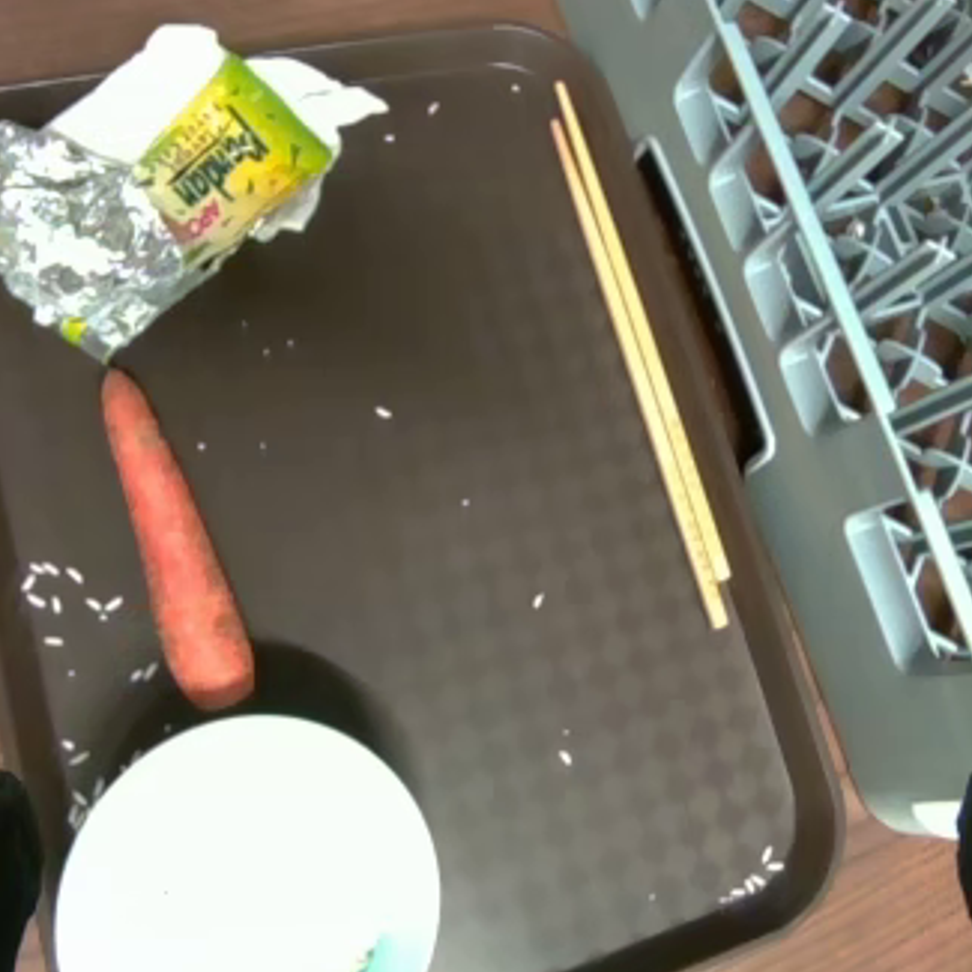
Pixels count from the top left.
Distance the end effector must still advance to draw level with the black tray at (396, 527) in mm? Approximately 273 millimetres.
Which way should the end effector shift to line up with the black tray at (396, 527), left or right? Left.
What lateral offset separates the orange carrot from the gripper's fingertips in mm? Left by 107 millimetres.
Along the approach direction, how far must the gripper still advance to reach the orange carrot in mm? Approximately 216 millimetres.
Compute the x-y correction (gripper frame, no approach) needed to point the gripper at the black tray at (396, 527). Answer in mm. Left by 42 millimetres; down by 121 millimetres.
